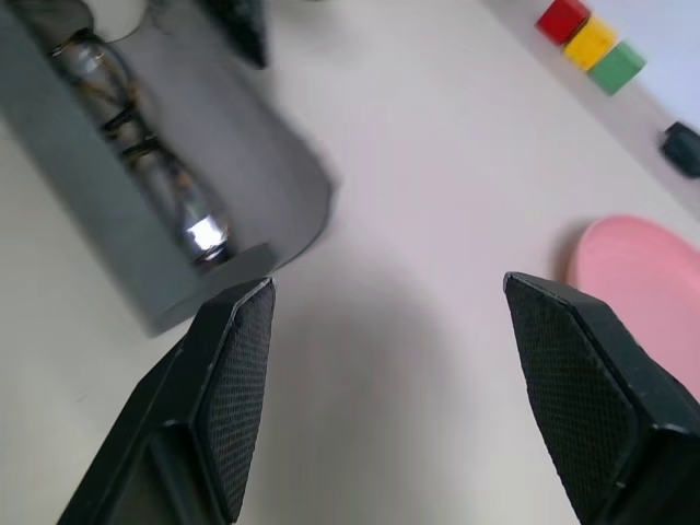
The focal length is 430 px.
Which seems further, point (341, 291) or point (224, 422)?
point (341, 291)

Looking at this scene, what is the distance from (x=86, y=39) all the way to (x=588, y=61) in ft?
1.730

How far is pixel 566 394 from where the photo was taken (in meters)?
0.073

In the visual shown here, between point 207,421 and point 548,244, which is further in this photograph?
point 548,244

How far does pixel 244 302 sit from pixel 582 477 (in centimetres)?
6.4

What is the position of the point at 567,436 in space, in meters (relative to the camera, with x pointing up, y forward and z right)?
(-0.030, 0.073, 0.038)

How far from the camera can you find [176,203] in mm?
188

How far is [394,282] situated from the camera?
8.59 inches

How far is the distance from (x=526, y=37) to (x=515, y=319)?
519 mm

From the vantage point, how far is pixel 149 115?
20.8 cm

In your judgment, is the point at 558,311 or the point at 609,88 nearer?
the point at 558,311

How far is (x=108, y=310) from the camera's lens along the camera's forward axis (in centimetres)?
15.5

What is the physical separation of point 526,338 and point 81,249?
156 millimetres

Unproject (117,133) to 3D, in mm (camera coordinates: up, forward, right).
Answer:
(58, 195, -103)

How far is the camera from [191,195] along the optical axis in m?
0.193

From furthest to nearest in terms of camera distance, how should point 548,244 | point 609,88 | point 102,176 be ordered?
point 609,88 → point 548,244 → point 102,176

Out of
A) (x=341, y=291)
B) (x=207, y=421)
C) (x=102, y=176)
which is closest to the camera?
(x=207, y=421)

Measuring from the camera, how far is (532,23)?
1.737ft

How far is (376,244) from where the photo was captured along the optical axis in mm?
226

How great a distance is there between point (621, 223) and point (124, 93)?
1.095 ft

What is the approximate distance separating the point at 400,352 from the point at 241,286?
0.121 metres

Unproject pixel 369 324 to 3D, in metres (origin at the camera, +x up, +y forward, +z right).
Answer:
(-0.029, 0.199, 0.011)

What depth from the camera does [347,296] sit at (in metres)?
0.201
